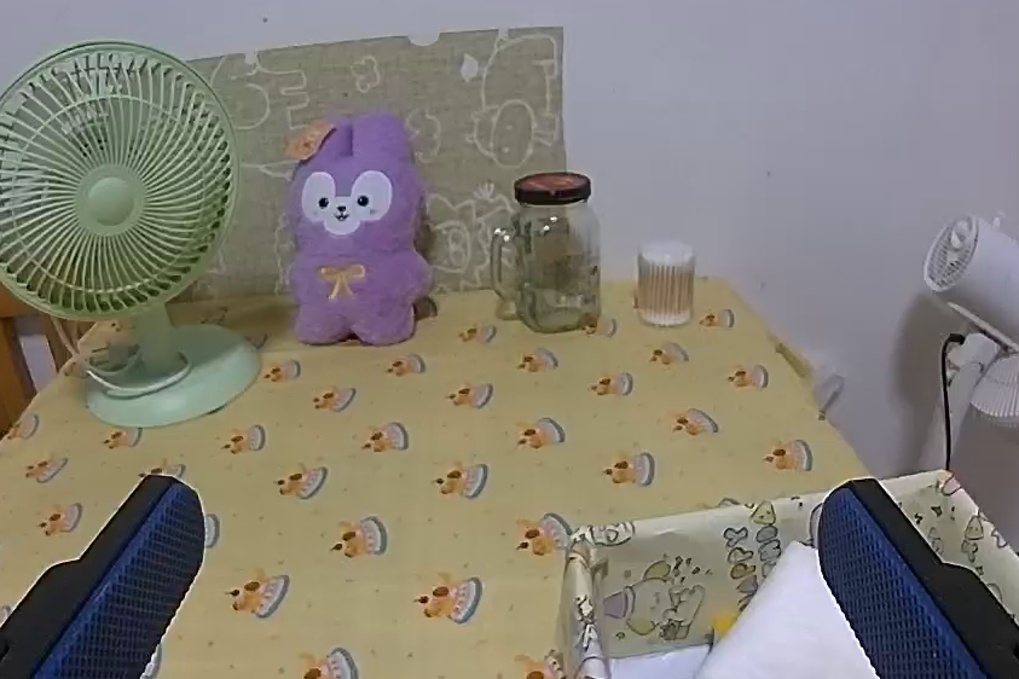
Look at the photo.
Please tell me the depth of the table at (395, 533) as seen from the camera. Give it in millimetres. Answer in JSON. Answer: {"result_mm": 454}
